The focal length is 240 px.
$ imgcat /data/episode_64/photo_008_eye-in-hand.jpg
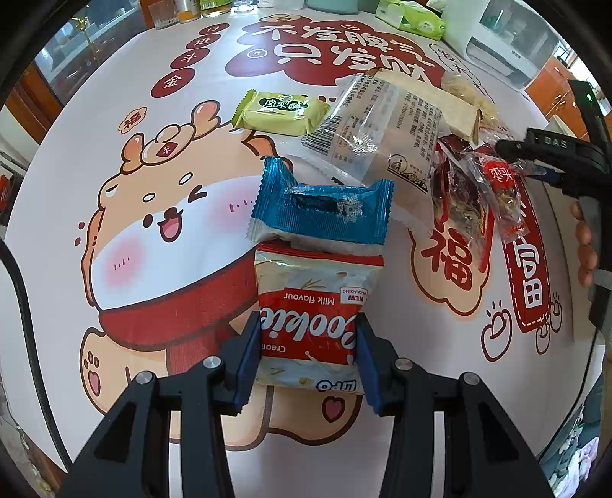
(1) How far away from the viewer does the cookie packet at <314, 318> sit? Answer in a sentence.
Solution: Seen from the camera, the cookie packet at <314, 318> lies at a depth of 104 millimetres.
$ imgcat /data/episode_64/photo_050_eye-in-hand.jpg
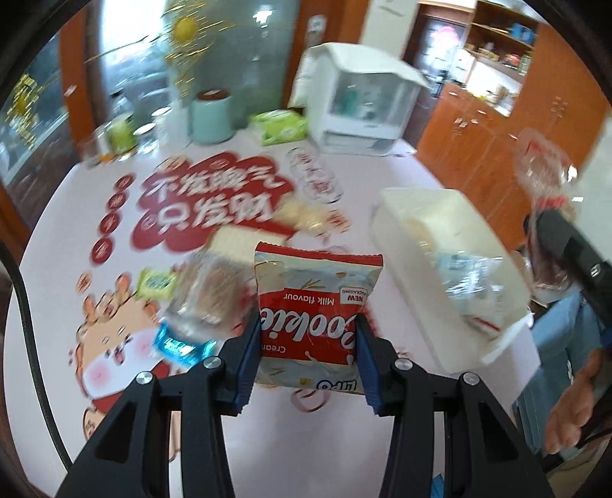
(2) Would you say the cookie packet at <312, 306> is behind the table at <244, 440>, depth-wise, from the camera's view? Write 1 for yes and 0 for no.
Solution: 0
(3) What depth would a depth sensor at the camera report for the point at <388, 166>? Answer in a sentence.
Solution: The estimated depth of the point at <388, 166> from the camera is 573 millimetres.
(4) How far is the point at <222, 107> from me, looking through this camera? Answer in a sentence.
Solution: The distance between the lens and the point at <222, 107> is 438 millimetres.
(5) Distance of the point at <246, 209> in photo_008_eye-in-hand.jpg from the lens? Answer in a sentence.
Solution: The depth at the point at <246, 209> in photo_008_eye-in-hand.jpg is 137 millimetres.
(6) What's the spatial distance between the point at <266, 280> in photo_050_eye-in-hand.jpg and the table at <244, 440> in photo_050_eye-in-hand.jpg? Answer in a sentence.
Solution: The straight-line distance between the point at <266, 280> in photo_050_eye-in-hand.jpg and the table at <244, 440> in photo_050_eye-in-hand.jpg is 207 millimetres.
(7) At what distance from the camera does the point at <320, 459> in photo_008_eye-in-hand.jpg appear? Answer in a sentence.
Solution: The distance from the camera to the point at <320, 459> in photo_008_eye-in-hand.jpg is 101 millimetres.
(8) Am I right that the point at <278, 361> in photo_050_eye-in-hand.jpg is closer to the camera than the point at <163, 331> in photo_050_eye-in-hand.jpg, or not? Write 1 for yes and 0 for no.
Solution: 1
